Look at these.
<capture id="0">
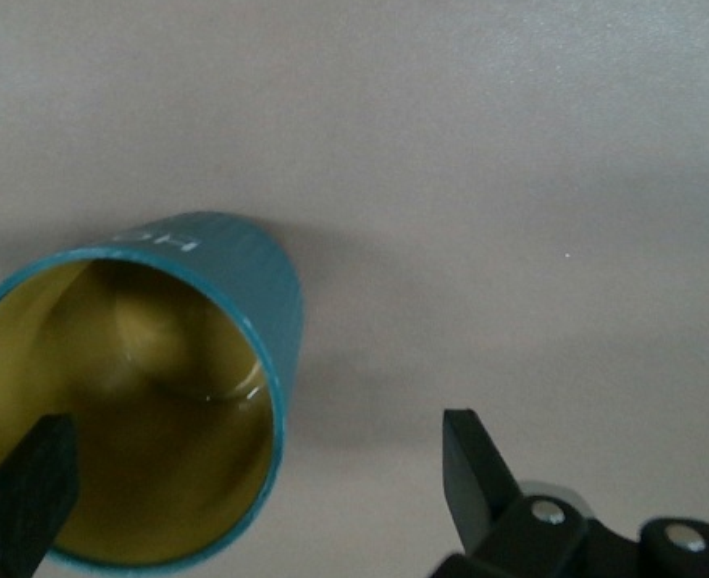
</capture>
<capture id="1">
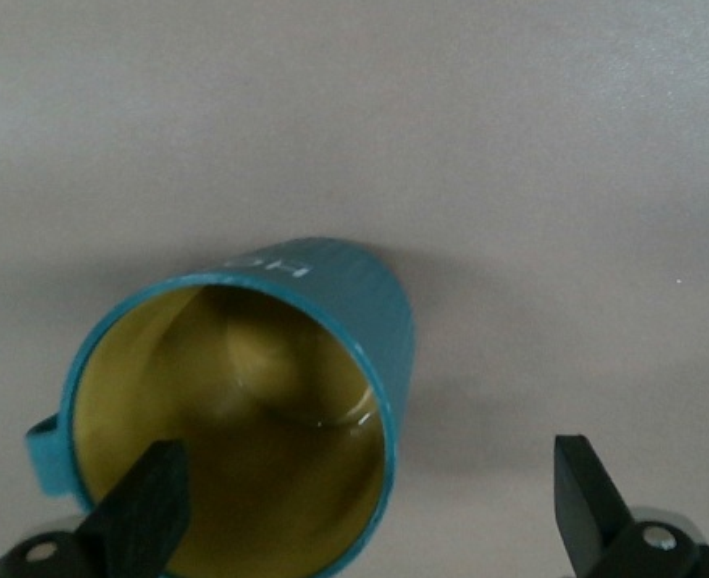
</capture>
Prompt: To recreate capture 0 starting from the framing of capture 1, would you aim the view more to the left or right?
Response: right

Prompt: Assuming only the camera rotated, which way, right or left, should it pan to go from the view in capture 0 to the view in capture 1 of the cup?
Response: left

